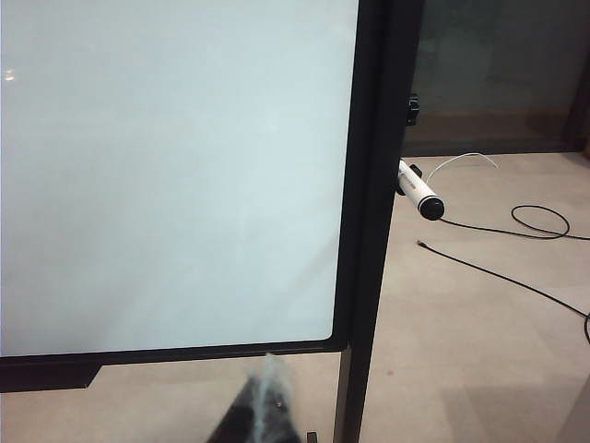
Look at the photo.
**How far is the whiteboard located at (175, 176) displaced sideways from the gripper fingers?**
left by 0.085 meters

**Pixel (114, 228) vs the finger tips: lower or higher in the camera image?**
higher

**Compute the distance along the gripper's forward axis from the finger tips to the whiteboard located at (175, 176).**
0.211 meters

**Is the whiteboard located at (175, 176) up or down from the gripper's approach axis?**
down

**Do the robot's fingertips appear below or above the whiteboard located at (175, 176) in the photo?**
below

